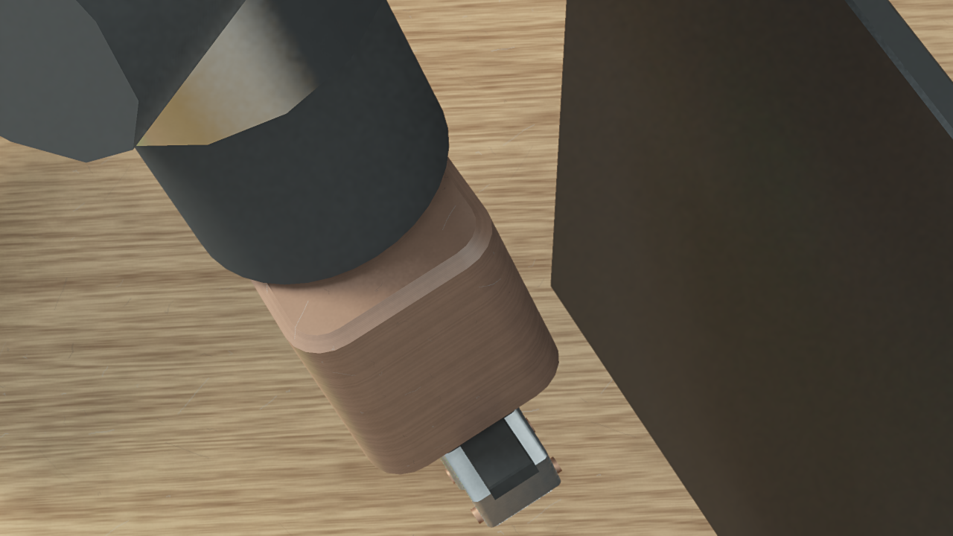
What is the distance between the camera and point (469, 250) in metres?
0.542

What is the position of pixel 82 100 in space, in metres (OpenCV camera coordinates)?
(-0.074, -0.032, 0.443)

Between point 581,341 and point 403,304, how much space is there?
0.434m

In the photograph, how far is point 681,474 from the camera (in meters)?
0.788

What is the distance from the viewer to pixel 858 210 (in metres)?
0.543

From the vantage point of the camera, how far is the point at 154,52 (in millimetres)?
427

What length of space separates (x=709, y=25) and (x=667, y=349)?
0.599 ft

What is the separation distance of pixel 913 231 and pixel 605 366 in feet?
0.975

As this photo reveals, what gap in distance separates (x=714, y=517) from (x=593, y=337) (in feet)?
0.250

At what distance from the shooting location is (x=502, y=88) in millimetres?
1023

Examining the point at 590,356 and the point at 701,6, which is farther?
the point at 590,356

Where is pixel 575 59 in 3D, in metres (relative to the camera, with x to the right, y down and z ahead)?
(0.029, -0.060, 0.678)

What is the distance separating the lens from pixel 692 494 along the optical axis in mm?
788

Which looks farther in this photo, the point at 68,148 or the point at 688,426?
the point at 688,426

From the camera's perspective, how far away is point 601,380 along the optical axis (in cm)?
96.2

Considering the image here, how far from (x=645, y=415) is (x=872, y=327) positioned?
0.231m

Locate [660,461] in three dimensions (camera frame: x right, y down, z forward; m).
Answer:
(0.074, 0.078, 0.946)

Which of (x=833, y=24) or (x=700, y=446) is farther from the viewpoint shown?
(x=700, y=446)

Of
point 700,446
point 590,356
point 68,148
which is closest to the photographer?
point 68,148

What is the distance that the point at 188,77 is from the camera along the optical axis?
47.6cm

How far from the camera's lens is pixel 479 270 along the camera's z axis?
1.788 ft

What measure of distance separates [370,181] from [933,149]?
0.125 meters

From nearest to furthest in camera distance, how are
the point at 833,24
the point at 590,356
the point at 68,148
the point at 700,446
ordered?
the point at 68,148 → the point at 833,24 → the point at 700,446 → the point at 590,356
